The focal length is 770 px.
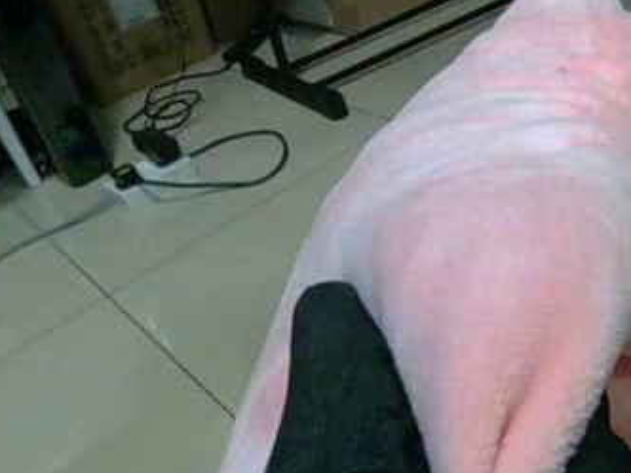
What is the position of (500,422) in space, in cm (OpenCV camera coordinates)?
(1.4, 1.4, 5.8)

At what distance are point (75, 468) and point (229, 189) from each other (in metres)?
0.511

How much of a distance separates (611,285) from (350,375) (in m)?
0.023

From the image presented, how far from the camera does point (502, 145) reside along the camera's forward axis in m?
0.096

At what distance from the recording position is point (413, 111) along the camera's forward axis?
15.2 centimetres

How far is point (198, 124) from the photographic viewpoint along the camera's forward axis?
1437mm

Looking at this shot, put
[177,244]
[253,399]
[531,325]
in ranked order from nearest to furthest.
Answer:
[531,325]
[253,399]
[177,244]

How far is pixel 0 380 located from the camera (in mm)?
984

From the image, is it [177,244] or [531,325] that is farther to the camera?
[177,244]

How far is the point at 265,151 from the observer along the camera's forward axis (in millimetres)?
1288

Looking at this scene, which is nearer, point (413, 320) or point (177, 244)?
point (413, 320)

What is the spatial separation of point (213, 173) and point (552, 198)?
1222 mm

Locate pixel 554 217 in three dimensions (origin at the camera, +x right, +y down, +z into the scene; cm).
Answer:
(2.1, -0.2, 6.5)

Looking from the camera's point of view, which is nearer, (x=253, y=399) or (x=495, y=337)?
(x=495, y=337)

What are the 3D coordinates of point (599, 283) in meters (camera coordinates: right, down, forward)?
(0.023, 0.004, 0.062)

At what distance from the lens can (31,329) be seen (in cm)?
105.3

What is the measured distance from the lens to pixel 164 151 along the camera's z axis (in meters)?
1.245

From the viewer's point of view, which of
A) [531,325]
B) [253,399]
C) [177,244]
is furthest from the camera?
[177,244]

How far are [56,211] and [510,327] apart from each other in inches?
52.12

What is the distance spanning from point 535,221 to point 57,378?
96.8cm

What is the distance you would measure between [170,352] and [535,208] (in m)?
0.908

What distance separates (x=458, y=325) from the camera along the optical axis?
6.1cm

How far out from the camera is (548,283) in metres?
0.061
